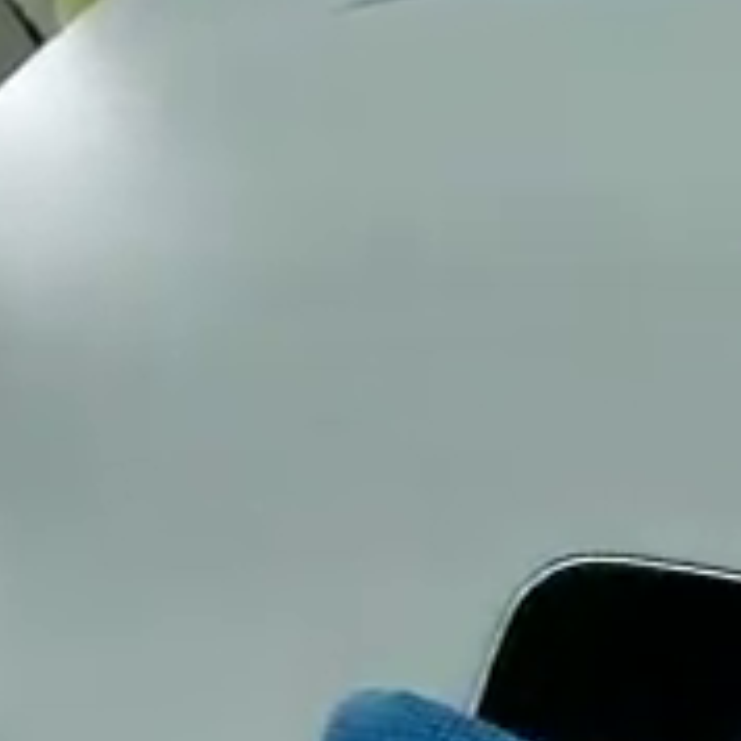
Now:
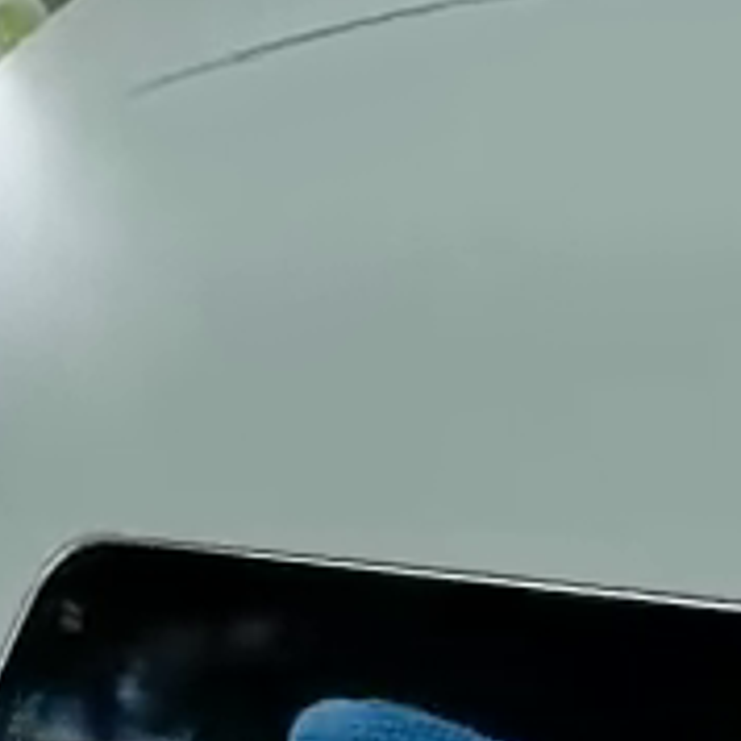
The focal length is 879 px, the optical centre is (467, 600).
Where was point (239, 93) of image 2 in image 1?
[529, 15]
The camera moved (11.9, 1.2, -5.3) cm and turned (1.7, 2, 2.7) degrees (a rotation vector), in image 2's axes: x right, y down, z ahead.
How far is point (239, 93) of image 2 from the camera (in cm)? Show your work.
Match in image 1: (529, 15)
Lens distortion: too large to triangulate
Depth by eye ≈ 38.0 cm
